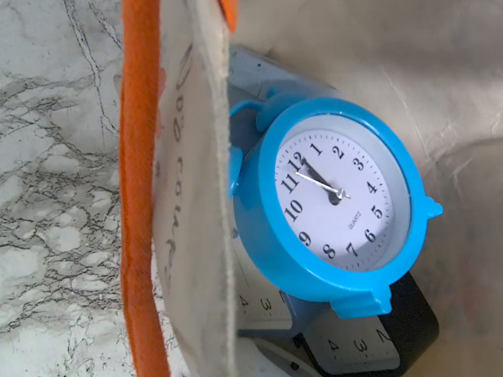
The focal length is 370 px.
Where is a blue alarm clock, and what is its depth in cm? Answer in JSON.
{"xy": [335, 208], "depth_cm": 15.9}
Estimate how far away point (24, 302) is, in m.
0.323
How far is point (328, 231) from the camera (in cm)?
15.4
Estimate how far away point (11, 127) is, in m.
0.349
